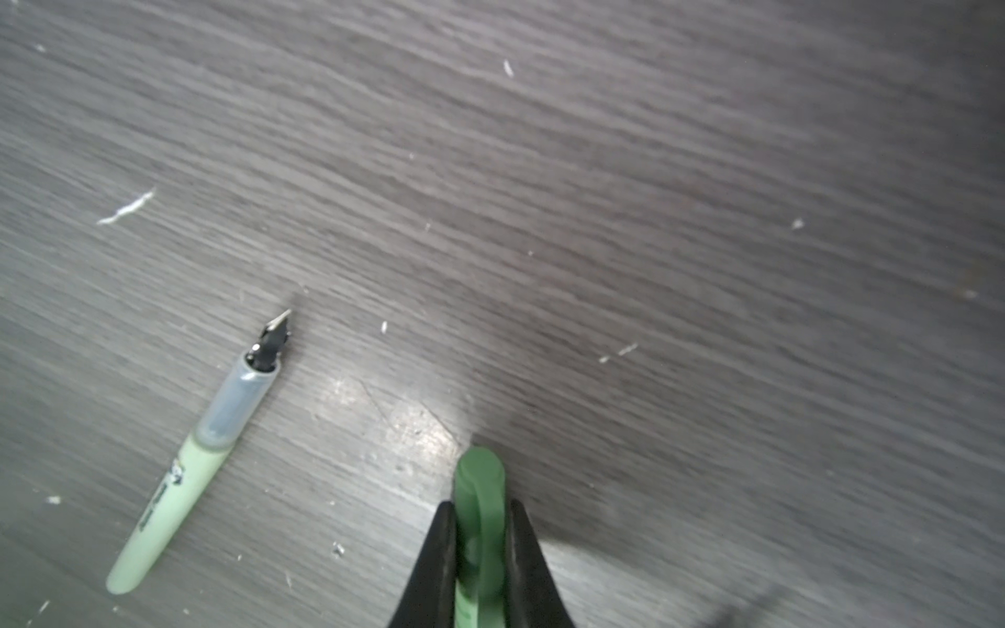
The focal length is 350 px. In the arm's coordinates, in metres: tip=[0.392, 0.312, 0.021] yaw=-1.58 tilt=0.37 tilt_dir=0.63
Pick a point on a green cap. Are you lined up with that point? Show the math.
Green cap: at (479, 472)
Where the gripper would land: (476, 518)
Gap right in the image ~ 0.002 m
Gap up in the image ~ 0.015 m
Image right, in the arm's axes = (cos(yaw), sin(yaw)) = (cos(-1.58), sin(-1.58)) = (-0.009, -1.000)
Image up, in the arm's axes = (-sin(yaw), cos(yaw)) = (1.000, -0.009)
Move = gap right * image right + gap up * image up = 0.002 * (-0.009, -1.000) + 0.015 * (1.000, -0.009) = (0.015, -0.002) m
Target = tip + move = (0.392, 0.312) + (0.015, -0.002) = (0.407, 0.310) m
Distance to move = sqrt(0.015**2 + (-0.002)**2) = 0.015 m
Lined up (within 0.02 m)? 0.015 < 0.02, so yes
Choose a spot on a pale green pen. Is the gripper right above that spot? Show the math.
Pale green pen: at (179, 490)
Where the gripper would land: (476, 518)
Gap right in the image ~ -0.088 m
Gap up in the image ~ 0.001 m
Image right, in the arm's axes = (cos(yaw), sin(yaw)) = (cos(-1.58), sin(-1.58)) = (-0.009, -1.000)
Image up, in the arm's axes = (-sin(yaw), cos(yaw)) = (1.000, -0.009)
Move = gap right * image right + gap up * image up = -0.088 * (-0.009, -1.000) + 0.001 * (1.000, -0.009) = (0.002, 0.088) m
Target = tip + move = (0.392, 0.312) + (0.002, 0.088) = (0.394, 0.400) m
Distance to move = sqrt(0.002**2 + 0.088**2) = 0.088 m
Lined up (within 0.02 m)? 0.088 >= 0.02, so no
